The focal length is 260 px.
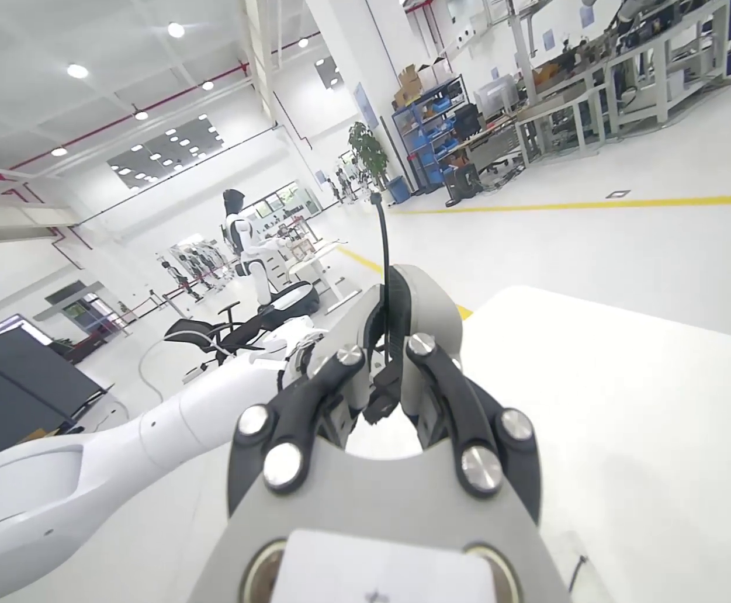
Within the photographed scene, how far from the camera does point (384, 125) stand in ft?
15.43

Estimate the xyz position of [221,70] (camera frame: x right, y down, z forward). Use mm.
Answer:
(-3057, -4978, 5463)

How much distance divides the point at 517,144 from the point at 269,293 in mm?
4057

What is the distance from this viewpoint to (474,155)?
361.1 cm

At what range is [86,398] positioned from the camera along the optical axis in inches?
155.67

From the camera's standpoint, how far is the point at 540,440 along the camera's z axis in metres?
0.38

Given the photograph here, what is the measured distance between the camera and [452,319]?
94mm

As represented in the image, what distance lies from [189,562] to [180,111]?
24.031 ft

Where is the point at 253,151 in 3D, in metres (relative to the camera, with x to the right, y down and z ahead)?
(-2.739, -3.763, 6.393)

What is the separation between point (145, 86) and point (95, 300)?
4418mm

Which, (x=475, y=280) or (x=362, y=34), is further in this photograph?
(x=362, y=34)

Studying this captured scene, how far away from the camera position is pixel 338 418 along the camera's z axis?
82 mm

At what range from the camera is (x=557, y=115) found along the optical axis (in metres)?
3.04

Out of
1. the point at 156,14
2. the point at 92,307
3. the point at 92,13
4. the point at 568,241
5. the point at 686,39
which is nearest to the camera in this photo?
the point at 568,241

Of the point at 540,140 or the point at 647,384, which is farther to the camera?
the point at 540,140

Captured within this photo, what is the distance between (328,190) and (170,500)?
258.78 inches

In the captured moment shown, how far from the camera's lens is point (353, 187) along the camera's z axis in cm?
661.1

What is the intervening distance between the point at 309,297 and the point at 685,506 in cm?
292.9

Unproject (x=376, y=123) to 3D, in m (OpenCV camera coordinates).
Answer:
(0.234, -3.525, 4.845)

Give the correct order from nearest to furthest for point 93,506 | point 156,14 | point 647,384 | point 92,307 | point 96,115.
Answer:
point 93,506
point 647,384
point 156,14
point 96,115
point 92,307

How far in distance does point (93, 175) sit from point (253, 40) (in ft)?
14.37

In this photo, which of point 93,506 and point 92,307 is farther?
point 92,307

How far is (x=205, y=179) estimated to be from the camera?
20.644ft
